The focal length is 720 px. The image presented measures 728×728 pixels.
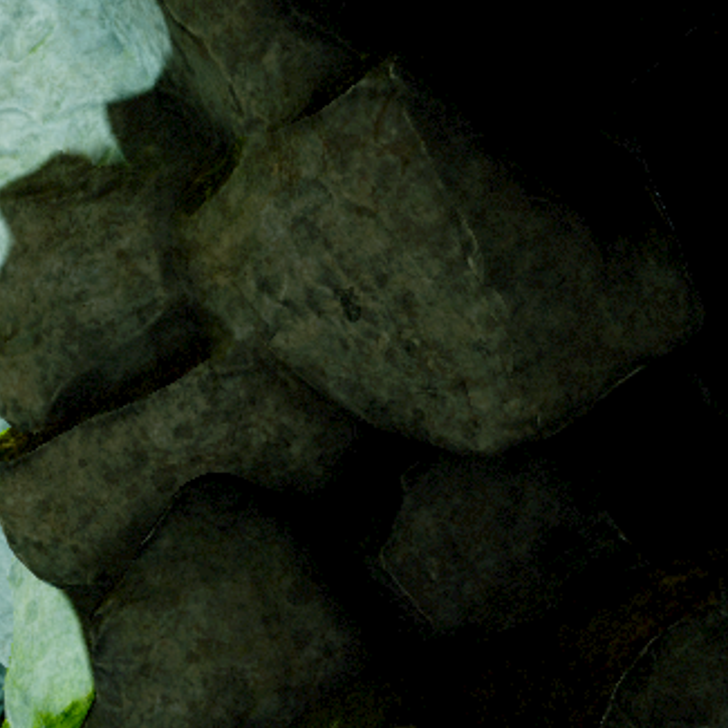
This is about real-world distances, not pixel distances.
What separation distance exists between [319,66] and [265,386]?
133 cm

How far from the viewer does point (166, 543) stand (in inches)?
125

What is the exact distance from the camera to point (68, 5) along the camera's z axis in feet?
9.90

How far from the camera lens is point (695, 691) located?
264 centimetres

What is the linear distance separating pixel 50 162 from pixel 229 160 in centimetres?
88

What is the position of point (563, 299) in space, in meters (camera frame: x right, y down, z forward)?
(0.73, -0.25, 2.67)

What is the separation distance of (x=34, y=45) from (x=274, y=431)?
79.9 inches

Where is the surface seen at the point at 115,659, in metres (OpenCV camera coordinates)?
(-1.09, 1.26, 3.25)

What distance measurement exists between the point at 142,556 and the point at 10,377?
1000mm

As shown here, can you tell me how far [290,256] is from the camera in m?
2.79

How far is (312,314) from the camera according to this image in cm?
286

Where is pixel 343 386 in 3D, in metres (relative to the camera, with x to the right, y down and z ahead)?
(-0.09, 0.08, 3.00)

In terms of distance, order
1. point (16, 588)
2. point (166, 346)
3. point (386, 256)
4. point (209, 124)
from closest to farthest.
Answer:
point (386, 256) < point (209, 124) < point (166, 346) < point (16, 588)

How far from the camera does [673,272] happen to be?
2.79 meters

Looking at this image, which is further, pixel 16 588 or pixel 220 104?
pixel 16 588

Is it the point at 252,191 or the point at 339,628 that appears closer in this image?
the point at 252,191

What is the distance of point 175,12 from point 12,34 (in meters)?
0.97

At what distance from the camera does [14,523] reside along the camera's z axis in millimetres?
3307

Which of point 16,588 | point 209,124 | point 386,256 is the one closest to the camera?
point 386,256

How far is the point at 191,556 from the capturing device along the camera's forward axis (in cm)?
317

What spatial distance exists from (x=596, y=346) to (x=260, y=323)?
132 cm

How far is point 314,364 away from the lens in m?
2.97

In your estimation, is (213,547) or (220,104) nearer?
(220,104)
